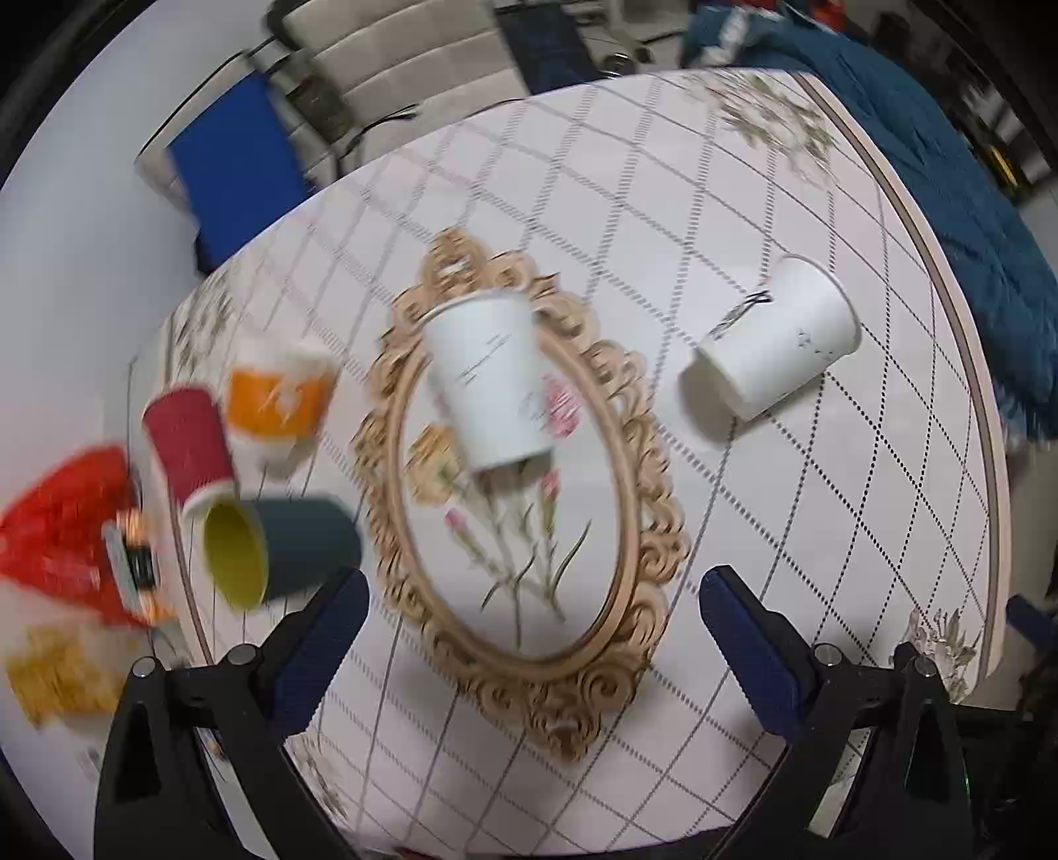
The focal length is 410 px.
**Question:** Please check if the small white cup @ <487, 365>'s width goes beyond 3 inches.
**Answer:** No.

**Question:** Checking: how far is the red cup @ <203, 461> from my camera right now?
**Answer:** The camera is 10.5 inches from the red cup @ <203, 461>.

**Question:** how long the small white cup @ <487, 365> is?
**Answer:** 3.5 inches end to end.

